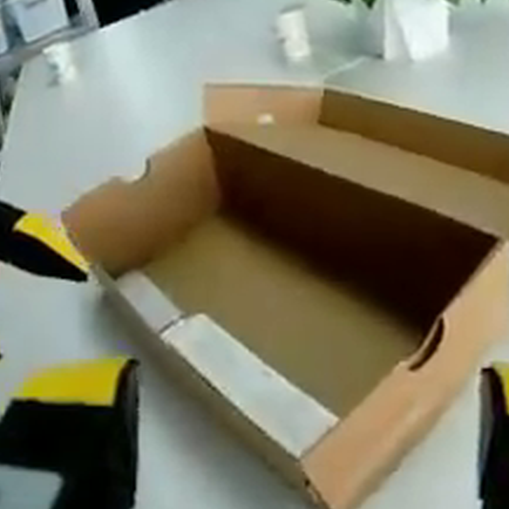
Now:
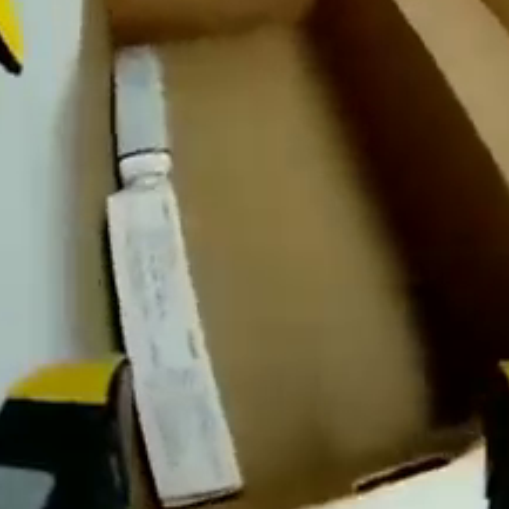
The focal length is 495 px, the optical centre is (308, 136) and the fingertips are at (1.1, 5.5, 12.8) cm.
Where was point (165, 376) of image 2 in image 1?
[262, 396]
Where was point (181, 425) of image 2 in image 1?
[291, 415]
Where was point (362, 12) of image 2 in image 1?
[255, 174]
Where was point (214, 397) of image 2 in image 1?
[297, 389]
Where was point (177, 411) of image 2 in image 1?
[283, 410]
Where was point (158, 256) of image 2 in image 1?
[217, 345]
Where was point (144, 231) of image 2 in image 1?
[201, 339]
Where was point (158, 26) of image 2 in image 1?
[129, 260]
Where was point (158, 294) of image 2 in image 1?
[227, 360]
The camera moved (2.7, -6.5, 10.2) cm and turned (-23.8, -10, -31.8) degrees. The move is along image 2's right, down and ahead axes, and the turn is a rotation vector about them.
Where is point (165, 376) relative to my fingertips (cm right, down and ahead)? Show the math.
In image 1: (262, 396)
Lens distortion: large, but it mostly cancels out here
Corrected for the turn = (262, 396) rotated by (23.8, 10, 31.8) degrees = (283, 144)
Parallax in y = 144 - 376 = -232 px
Pixels from centre = 144 - 136 = 8 px
Depth = (focal length * move down - pixels from centre * move ahead) / parallax = (495 * (-6.5) - 8 * 10.2) / (-232) = (-3217.5 - 81.6) / (-232) = -3299.1 / (-232) = 14.2 cm
Right of the camera: about -4.6 cm
Down from the camera: about 7.8 cm
From the fingertips = (right, down, depth) - fingertips = (-4.6, 7.8, 14.2) - (1.1, 5.5, 12.8) = (-5.7, 2.3, 1.4) cm
Between the fingers? no
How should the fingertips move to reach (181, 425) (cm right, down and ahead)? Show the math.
In image 1: (291, 415)
Lens distortion: large, but it mostly cancels out here
Corrected for the turn = (291, 415) rotated by (23.8, 10, 31.8) degrees = (297, 171)
Parallax in y = 171 - 425 = -254 px
Pixels from centre = 171 - 136 = 35 px
Depth = (focal length * move down - pixels from centre * move ahead) / parallax = (495 * (-6.5) - 35 * 10.2) / (-254) = (-3217.5 - 357) / (-254) = -3574.5 / (-254) = 14.1 cm
Right of the camera: about -4.2 cm
Down from the camera: about 9.7 cm
From the fingertips = (right, down, depth) - fingertips = (-4.2, 9.7, 14.1) - (1.1, 5.5, 12.8) = (-5.3, 4.2, 1.3) cm
Between the fingers? no
